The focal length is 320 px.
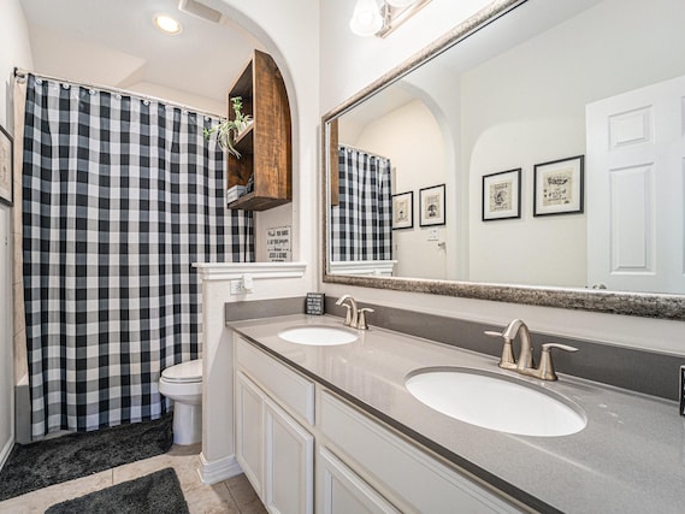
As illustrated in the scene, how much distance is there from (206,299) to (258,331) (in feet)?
1.18

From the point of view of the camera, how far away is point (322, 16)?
1.91 m

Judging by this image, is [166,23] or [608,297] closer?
[608,297]

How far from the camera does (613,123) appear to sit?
0.82 m

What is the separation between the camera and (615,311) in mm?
797

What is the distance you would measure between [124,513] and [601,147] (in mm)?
2197

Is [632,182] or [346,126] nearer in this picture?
[632,182]

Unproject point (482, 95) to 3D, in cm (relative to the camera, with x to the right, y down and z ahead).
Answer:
(47, -55, 111)

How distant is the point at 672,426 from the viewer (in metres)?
0.62

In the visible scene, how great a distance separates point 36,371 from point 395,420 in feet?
7.55

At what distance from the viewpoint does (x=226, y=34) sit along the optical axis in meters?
2.18

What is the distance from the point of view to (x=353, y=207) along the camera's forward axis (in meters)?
1.68

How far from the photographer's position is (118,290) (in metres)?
2.10

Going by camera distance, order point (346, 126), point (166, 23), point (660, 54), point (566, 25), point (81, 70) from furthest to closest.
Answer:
point (81, 70) → point (166, 23) → point (346, 126) → point (566, 25) → point (660, 54)

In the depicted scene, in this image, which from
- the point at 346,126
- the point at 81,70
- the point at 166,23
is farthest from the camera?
the point at 81,70

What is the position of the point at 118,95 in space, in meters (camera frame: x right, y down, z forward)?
(-1.49, -1.07, 2.11)

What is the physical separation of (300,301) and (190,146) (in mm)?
1484

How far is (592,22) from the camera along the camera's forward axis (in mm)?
846

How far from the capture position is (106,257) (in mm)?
2069

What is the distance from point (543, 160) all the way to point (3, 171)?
96.1 inches

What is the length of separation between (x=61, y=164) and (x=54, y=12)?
36.1 inches

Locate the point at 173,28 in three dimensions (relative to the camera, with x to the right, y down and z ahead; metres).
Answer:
(-1.10, -1.49, 2.08)

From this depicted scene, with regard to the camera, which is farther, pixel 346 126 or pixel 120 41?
pixel 120 41
